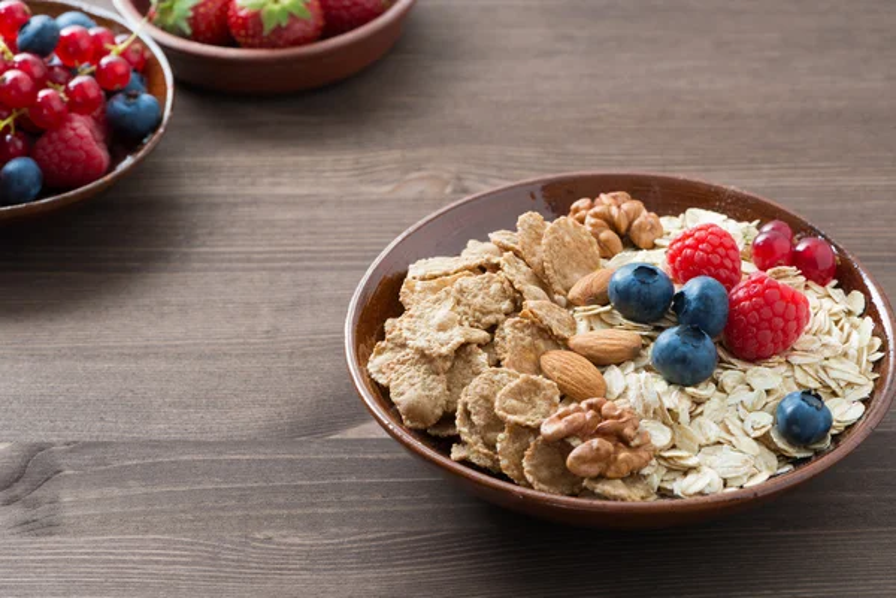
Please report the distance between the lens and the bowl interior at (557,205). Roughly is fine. 48 centimetres
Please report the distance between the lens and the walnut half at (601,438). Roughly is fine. 39 centimetres
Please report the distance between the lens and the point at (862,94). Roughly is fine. 60 centimetres
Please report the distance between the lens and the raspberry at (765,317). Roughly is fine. 41 centimetres
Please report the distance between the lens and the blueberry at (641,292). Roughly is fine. 42 centimetres
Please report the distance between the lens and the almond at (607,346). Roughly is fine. 42 centimetres
